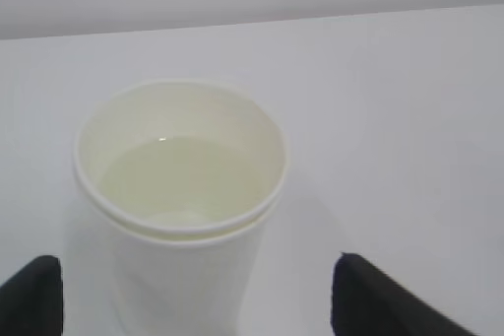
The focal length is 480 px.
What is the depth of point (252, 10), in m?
0.432
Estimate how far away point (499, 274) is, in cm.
22.0
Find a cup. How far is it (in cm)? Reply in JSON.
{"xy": [179, 247], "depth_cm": 13.1}
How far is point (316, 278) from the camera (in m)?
0.217
